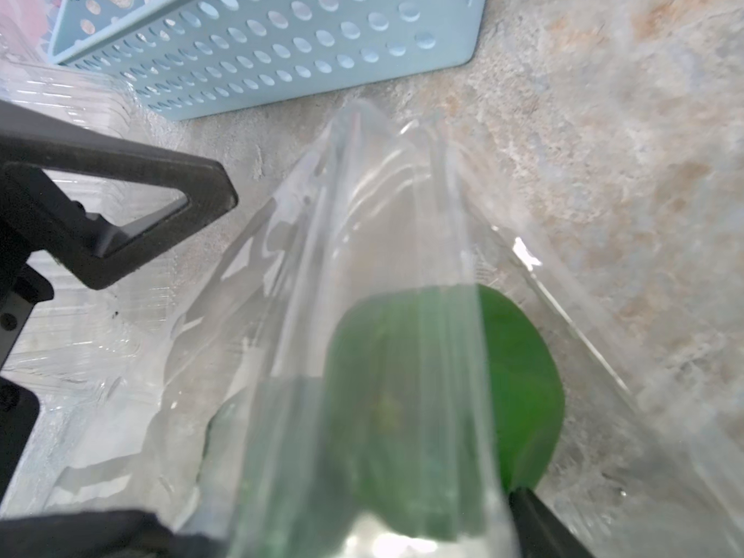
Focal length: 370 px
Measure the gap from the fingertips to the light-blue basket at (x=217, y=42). The gap is 214 mm.
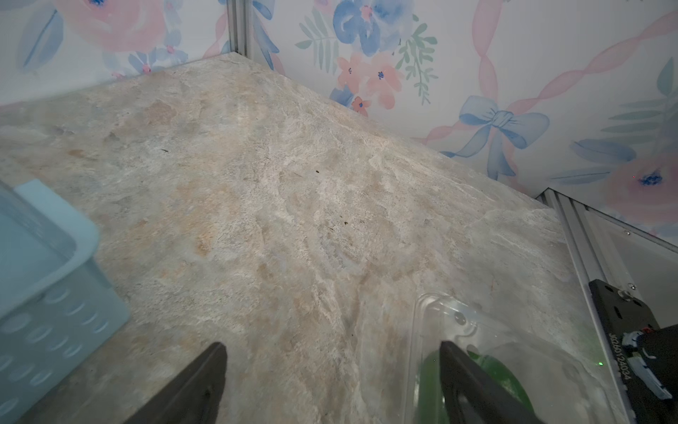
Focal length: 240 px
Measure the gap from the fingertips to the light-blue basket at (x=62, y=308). The gap is 143 mm.
